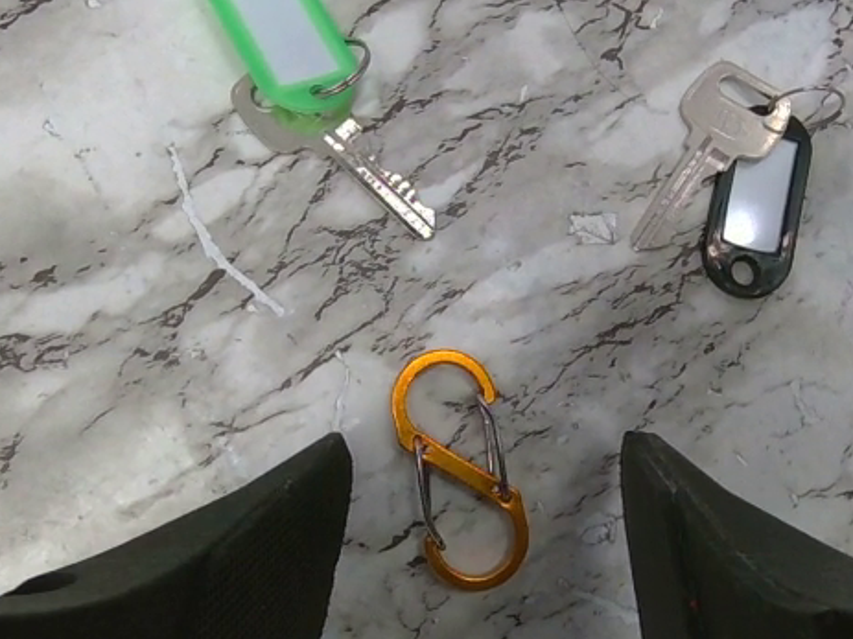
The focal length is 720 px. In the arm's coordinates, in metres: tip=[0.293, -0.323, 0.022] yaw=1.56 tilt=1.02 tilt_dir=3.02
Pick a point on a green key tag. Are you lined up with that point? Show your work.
Green key tag: at (303, 65)
Where the gripper would land, going straight down: (480, 449)
Error right in the image ≈ -0.039 m
Error up in the image ≈ 0.081 m
Image right, in the arm's axes = (cos(yaw), sin(yaw)) = (cos(1.56), sin(1.56)) = (0.011, 1.000)
Image up, in the arm's axes = (-sin(yaw), cos(yaw)) = (-1.000, 0.011)
Move = error right * image right + error up * image up = -0.039 * (0.011, 1.000) + 0.081 * (-1.000, 0.011) = (-0.081, -0.038) m
Target = tip + move = (0.293, -0.323) + (-0.081, -0.038) = (0.212, -0.361) m
Length of the move = sqrt((-0.081)^2 + (-0.038)^2) = 0.089 m
Lined up (within 0.02 m)? 0.089 >= 0.02, so no
